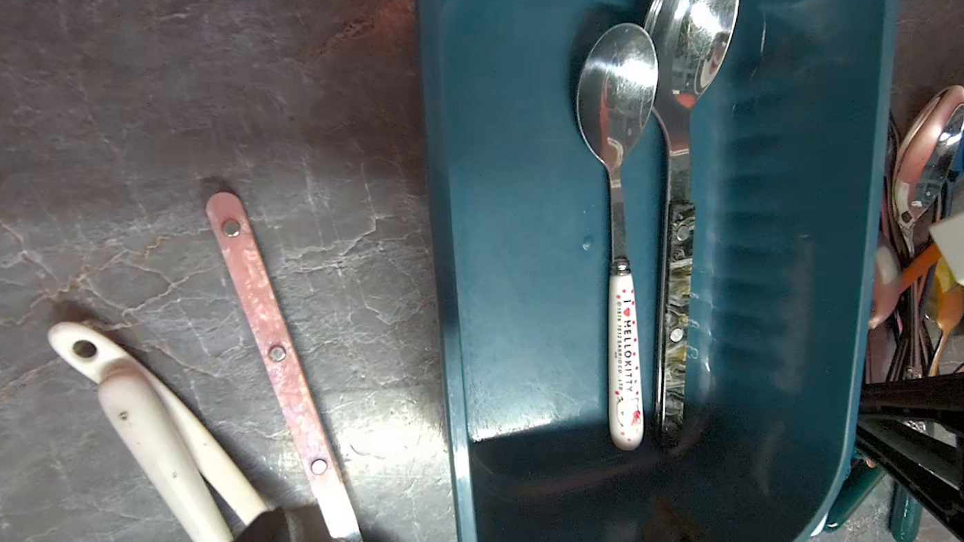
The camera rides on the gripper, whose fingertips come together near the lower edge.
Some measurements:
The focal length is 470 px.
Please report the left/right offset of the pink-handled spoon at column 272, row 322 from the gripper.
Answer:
7.2cm to the left
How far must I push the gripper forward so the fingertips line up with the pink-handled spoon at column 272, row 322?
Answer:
8.2cm
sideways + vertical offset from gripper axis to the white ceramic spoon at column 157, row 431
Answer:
10.9cm to the left, then 3.3cm down
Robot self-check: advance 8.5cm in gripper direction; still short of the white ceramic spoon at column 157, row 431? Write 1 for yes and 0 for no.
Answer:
0
